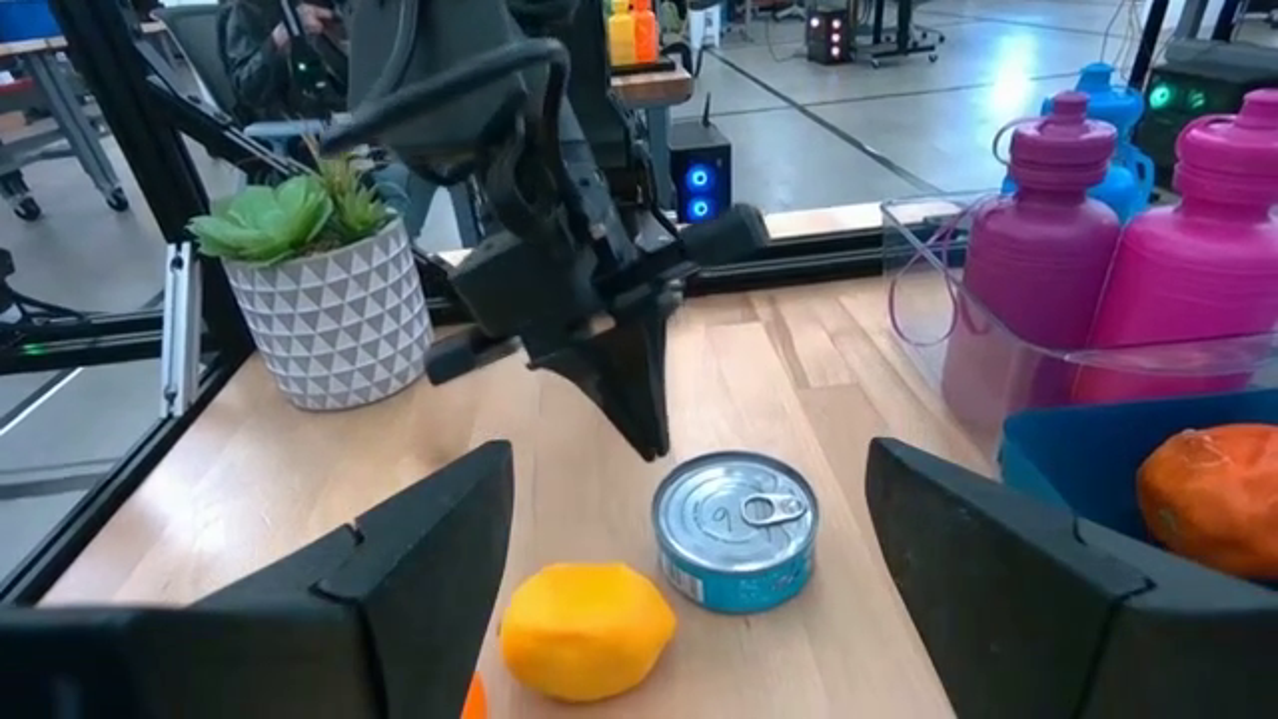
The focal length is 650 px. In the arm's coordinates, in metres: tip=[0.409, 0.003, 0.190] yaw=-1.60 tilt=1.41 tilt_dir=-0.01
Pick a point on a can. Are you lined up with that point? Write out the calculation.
Can: pixel (737, 524)
Going straight down, the gripper lands: below the image
Gap right in the image ≈ 0.022 m
Gap up in the image ≈ 0.159 m
Image right, in the arm's axes = (cos(yaw), sin(yaw)) = (cos(-1.60), sin(-1.60)) = (-0.029, -1.000)
Image up, in the arm's axes = (-sin(yaw), cos(yaw)) = (1.000, -0.029)
Move = gap right × image right + gap up × image up = 0.022 × (-0.029, -1.000) + 0.159 × (1.000, -0.029) = (0.158, -0.027) m
New position = tip + move = (0.409, 0.003) + (0.158, -0.027) = (0.567, -0.024) m
Distance to move = √(0.158² + (-0.027)²) = 0.160 m
Lined up (within 0.02 m)? 0.160 ≥ 0.02, so no
